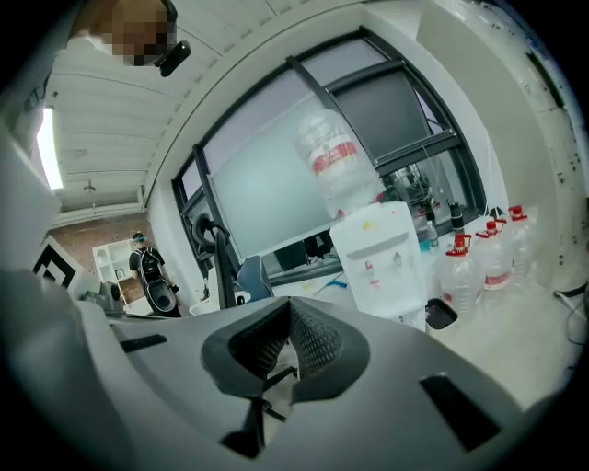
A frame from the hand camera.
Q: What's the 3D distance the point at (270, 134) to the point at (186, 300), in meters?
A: roughly 3.049 meters
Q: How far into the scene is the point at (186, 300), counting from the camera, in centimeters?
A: roughly 210.6 centimeters
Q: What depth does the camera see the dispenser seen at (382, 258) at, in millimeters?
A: roughly 458 millimeters
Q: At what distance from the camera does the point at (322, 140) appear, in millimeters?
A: roughly 485 millimeters
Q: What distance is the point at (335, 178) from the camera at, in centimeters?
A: roughly 50.1 centimeters
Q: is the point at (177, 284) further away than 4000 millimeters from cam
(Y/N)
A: N
